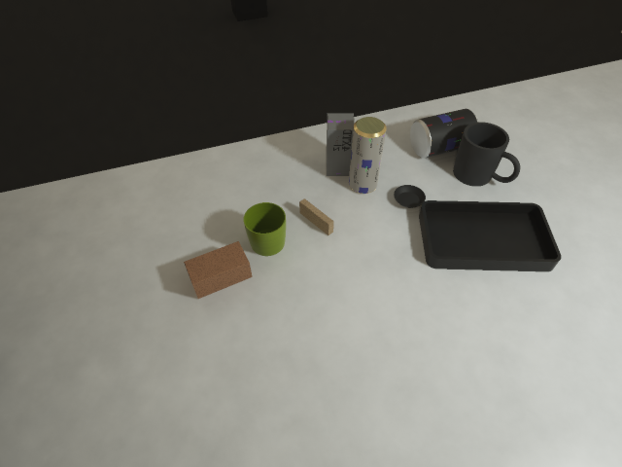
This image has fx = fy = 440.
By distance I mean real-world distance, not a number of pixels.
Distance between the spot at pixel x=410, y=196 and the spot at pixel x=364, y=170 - 104 mm
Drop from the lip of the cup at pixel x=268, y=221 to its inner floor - 59 mm
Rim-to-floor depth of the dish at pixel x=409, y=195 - 10 mm
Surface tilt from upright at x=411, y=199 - 90°
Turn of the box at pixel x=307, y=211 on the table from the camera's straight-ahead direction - 43°
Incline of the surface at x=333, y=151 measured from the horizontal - 90°
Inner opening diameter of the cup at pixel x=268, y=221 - 62 mm
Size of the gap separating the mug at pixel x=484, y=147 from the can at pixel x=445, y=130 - 9 mm
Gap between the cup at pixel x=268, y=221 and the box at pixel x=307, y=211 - 51 mm
